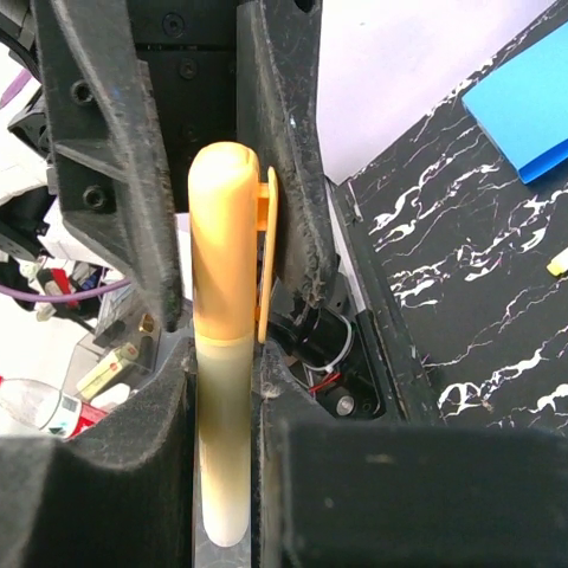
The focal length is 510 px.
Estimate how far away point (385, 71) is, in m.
0.660
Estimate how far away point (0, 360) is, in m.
2.343
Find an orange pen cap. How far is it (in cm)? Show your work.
Pixel: (225, 238)
Edge pixels: (233, 142), (233, 340)
Size in the image = 340 - 142 = 198 px
Real size: about 4.3 cm
Distance = focal length * real size / size in the image = 510 * 4.3 / 198 = 11.1 cm
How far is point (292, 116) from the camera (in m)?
0.117
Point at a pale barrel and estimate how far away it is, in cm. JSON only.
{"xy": [225, 437], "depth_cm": 13.2}
